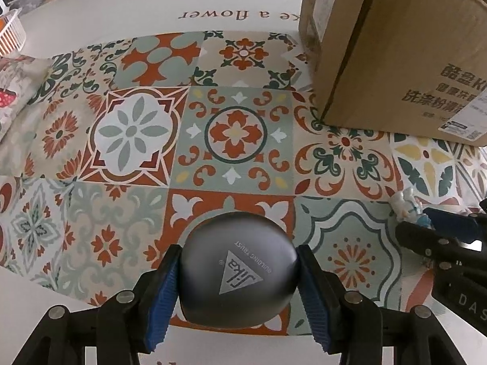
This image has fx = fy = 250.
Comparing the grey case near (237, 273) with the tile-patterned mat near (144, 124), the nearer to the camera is the grey case.
